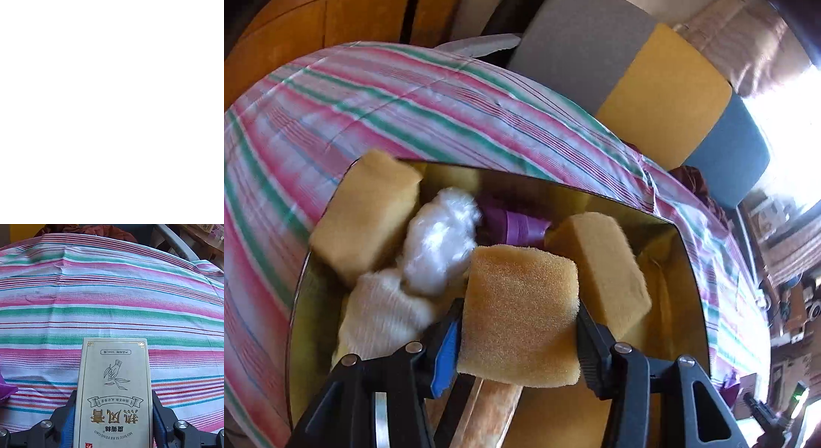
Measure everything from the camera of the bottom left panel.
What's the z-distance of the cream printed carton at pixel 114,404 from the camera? 93 mm
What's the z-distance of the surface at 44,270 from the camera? 238 mm
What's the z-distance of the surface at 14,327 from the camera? 173 mm
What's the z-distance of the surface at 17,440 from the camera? 58 mm
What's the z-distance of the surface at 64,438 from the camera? 66 mm
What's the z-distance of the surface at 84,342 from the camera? 123 mm
